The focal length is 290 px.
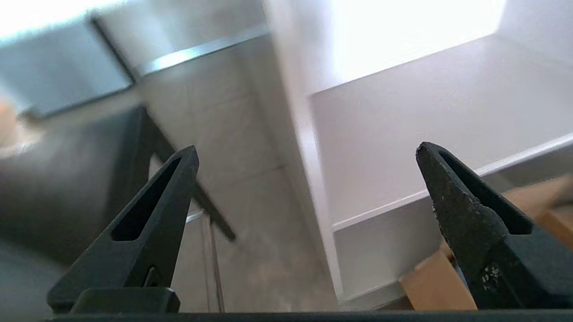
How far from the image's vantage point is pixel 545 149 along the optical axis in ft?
1.365

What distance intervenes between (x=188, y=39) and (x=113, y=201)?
67.12 inches

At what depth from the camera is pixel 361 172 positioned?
0.441 metres

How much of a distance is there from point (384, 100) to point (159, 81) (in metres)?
1.536

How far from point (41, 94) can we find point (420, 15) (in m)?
2.142

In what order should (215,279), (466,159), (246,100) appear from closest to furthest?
1. (466,159)
2. (215,279)
3. (246,100)

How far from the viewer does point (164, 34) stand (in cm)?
177.8

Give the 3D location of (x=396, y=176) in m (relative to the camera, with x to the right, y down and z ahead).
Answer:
(0.169, 0.020, 0.427)

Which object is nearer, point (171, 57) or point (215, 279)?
point (215, 279)

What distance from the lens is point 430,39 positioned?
1.928ft

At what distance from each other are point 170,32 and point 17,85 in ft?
3.098

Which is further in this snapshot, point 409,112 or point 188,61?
point 188,61

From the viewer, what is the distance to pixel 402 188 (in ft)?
1.366

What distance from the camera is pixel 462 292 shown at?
507 mm

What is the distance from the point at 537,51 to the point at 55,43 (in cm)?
214.4

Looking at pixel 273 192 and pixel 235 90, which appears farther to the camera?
pixel 235 90

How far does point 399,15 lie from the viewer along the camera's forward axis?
0.546 m

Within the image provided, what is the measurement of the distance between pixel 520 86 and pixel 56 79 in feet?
7.272

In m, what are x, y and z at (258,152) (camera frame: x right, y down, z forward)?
(-0.099, -0.045, 1.165)

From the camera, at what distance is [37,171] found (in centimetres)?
44.4

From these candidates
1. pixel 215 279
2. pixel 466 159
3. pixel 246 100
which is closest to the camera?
pixel 466 159

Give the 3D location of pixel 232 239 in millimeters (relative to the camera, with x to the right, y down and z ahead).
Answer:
(-162, 241, 916)

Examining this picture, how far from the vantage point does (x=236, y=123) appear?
1310mm
